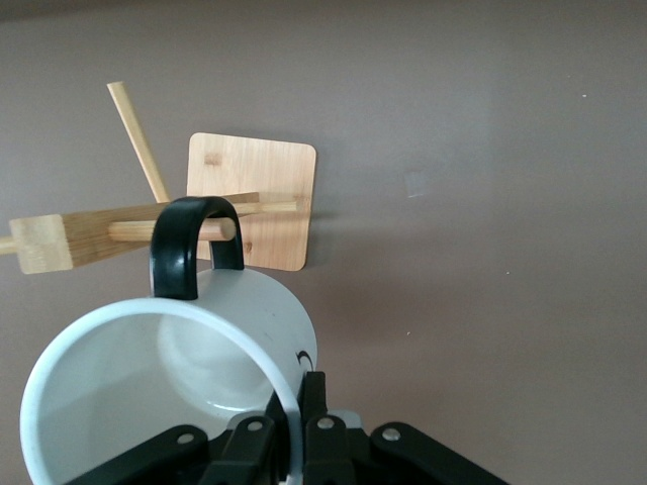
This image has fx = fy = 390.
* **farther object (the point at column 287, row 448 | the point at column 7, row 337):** the point at column 7, row 337
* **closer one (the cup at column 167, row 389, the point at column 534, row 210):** the cup at column 167, row 389
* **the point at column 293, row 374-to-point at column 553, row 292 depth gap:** 351 millimeters
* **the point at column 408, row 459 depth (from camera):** 99 millimeters
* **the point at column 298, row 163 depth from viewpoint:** 482 millimeters
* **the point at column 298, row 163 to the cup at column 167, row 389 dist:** 341 millimeters
